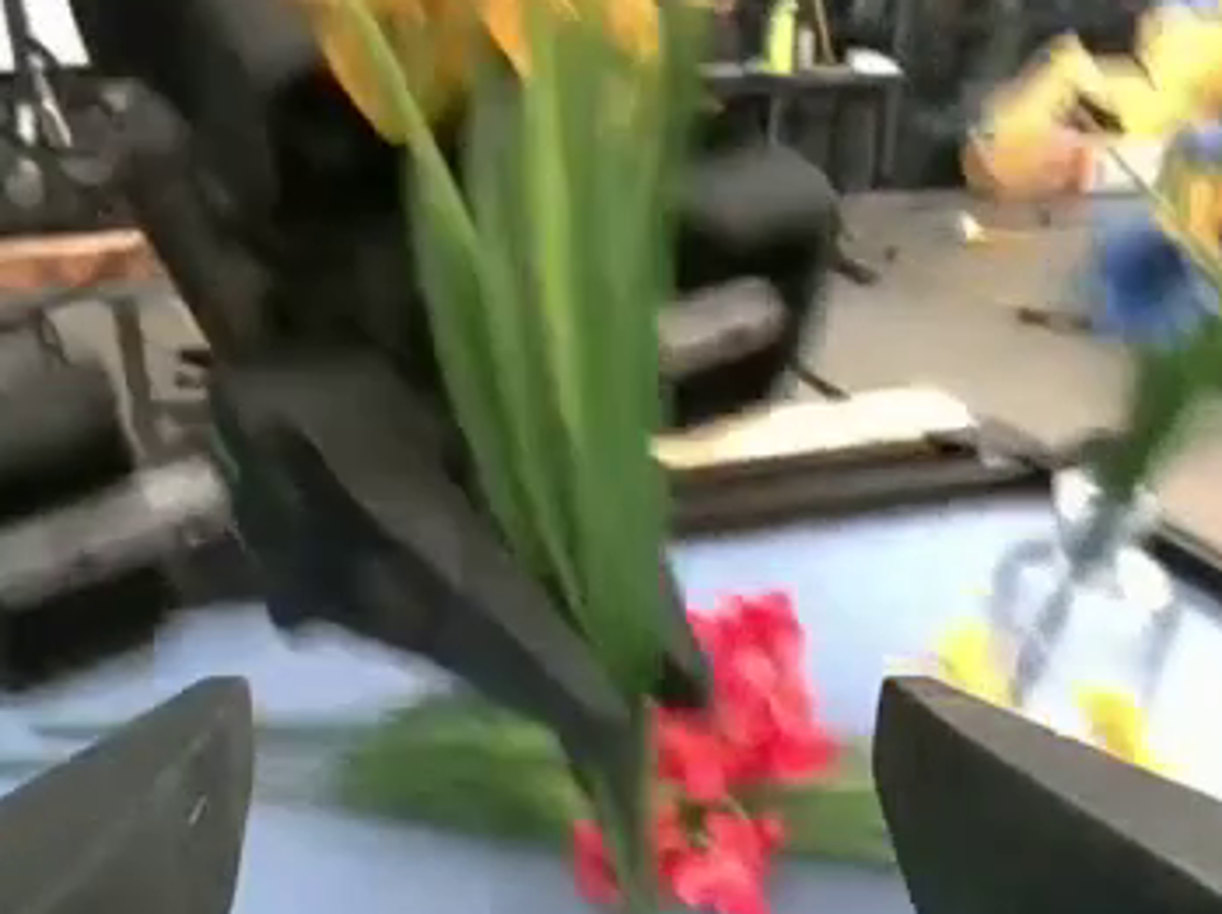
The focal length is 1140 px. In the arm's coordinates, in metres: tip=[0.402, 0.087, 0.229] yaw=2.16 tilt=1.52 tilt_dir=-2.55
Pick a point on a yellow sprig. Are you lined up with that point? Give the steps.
Yellow sprig: at (544, 134)
Going straight down, the gripper lands: below the image
Gap right in the image: about 0.000 m
Gap up in the image: about 0.065 m
Image right, in the arm's axes = (cos(yaw), sin(yaw)) = (cos(2.16), sin(2.16)) = (-0.556, 0.831)
Image up, in the arm's axes = (-sin(yaw), cos(yaw)) = (-0.831, -0.556)
Move = gap right * image right + gap up * image up = 0.000 * (-0.556, 0.831) + 0.065 * (-0.831, -0.556) = (-0.054, -0.036) m
New position = tip + move = (0.402, 0.087) + (-0.054, -0.036) = (0.348, 0.051) m
Length of the move = sqrt((-0.054)^2 + (-0.036)^2) = 0.065 m
Lined up (within 0.02 m)? 0.065 >= 0.02, so no
